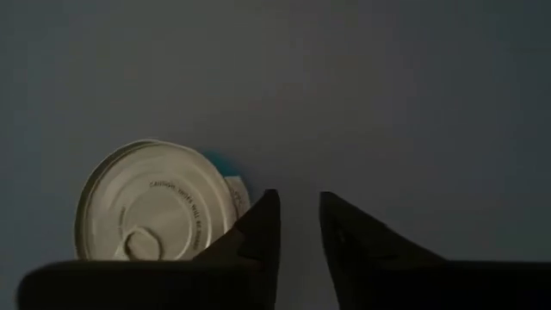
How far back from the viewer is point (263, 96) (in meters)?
0.16

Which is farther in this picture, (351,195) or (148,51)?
(148,51)

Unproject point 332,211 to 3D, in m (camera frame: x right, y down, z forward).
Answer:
(0.017, 0.017, 0.087)

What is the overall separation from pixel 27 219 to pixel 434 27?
0.27 meters

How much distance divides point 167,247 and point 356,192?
0.313ft

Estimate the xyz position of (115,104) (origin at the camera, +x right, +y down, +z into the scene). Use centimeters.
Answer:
(-10.0, -3.3, 17.3)

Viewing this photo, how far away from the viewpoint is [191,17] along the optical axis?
0.17 metres

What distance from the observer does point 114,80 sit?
0.17 m

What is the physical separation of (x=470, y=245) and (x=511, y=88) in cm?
8.1

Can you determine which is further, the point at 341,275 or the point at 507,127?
the point at 507,127

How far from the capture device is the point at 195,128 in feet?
0.54

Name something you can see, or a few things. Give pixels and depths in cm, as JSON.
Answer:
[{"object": "silver-lidded tin", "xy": [158, 202], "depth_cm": 11.5}]

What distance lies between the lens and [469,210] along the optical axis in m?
0.14

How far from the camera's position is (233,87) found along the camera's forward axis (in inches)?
6.32

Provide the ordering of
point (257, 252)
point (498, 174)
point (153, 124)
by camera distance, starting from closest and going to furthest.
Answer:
1. point (257, 252)
2. point (498, 174)
3. point (153, 124)

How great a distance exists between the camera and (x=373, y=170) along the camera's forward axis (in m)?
0.15

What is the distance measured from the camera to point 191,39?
0.544 ft

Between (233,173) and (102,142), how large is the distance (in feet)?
0.29
